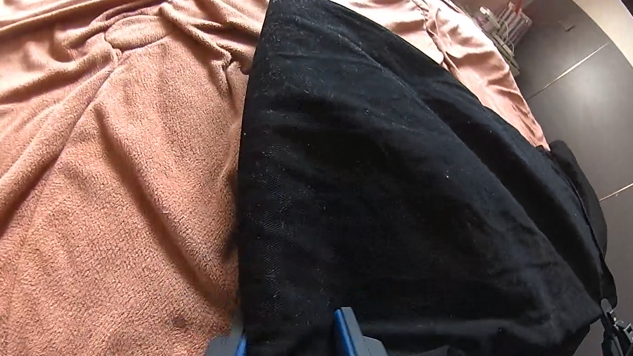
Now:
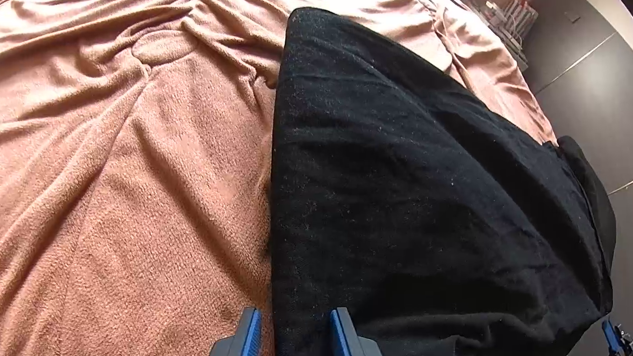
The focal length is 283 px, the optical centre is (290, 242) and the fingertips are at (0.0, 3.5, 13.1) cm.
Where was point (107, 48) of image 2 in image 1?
[80, 33]
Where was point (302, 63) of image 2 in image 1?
[281, 42]
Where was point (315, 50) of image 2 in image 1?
[296, 29]
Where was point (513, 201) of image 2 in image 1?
[512, 196]
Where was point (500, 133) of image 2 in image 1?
[495, 126]
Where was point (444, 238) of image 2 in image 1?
[438, 238]
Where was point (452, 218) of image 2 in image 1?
[447, 217]
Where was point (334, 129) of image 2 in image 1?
[314, 113]
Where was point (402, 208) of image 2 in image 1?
[392, 205]
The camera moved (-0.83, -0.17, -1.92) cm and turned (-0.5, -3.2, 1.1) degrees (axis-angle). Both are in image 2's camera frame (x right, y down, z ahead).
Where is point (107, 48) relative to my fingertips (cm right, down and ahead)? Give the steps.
In image 1: (80, 33)
Lens distortion: too large to triangulate
Depth by eye ~ 14.4 cm
Right of the camera ~ -14.1 cm
Down from the camera ~ -14.9 cm
Offset = (right, down, depth) - fingertips = (-14.1, -14.9, 14.4) - (0.0, 3.5, 13.1) = (-14.1, -18.4, 1.3) cm
Between the fingers? no
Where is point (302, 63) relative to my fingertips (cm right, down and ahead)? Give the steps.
In image 1: (281, 42)
Lens distortion: too large to triangulate
Depth by eye ~ 14.2 cm
Right of the camera ~ 0.7 cm
Down from the camera ~ -10.5 cm
Offset = (right, down, depth) - fingertips = (0.7, -10.5, 14.2) - (0.0, 3.5, 13.1) = (0.7, -14.0, 1.1) cm
Between the fingers? no
